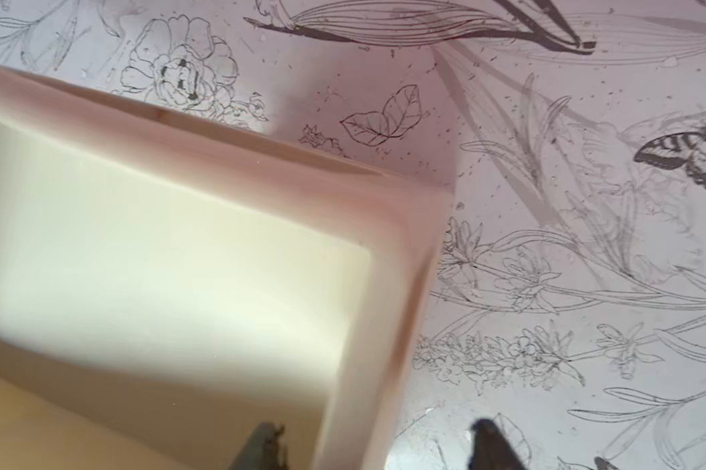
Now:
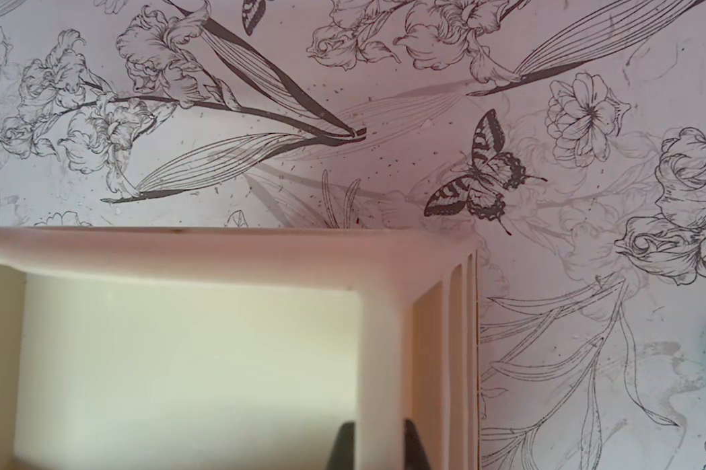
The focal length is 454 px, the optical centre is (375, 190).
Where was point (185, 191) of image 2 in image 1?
[352, 42]
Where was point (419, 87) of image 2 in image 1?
[675, 18]
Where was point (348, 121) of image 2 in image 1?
[576, 27]
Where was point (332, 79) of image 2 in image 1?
out of view
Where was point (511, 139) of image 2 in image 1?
out of view
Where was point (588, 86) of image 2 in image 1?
out of view
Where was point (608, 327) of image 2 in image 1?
out of view
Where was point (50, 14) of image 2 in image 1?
out of view
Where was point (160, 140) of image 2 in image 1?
out of view
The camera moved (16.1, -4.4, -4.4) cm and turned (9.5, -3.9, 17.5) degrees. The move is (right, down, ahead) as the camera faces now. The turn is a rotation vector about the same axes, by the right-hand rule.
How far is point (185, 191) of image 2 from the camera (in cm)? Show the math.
Match in image 1: (352, 42)
Lens distortion: small, but non-square pixels can throw off triangulation
Depth by eye ≈ 42.0 cm
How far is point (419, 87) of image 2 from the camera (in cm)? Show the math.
Match in image 1: (675, 18)
Lens distortion: small, but non-square pixels can throw off triangulation
Depth by eye ≈ 36.8 cm
